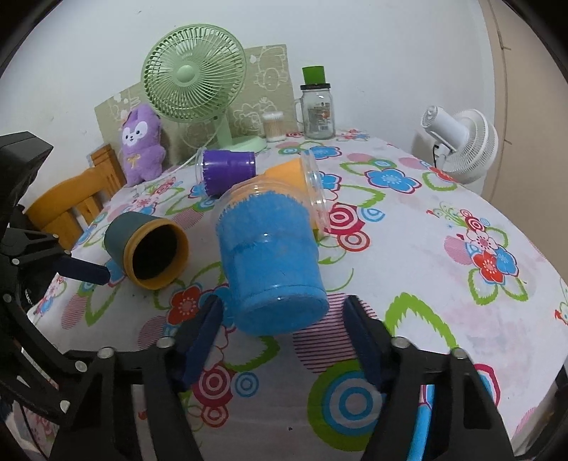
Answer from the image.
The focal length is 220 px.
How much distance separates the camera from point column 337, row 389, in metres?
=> I'd estimate 0.099 m.
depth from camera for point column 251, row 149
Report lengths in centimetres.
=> Looks like 45.9 cm.
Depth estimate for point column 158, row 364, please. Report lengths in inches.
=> It's about 2.4 in away.
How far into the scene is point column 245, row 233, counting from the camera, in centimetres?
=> 11.7 cm.
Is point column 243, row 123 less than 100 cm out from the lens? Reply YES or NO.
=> YES
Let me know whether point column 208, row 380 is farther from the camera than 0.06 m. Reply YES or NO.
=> YES
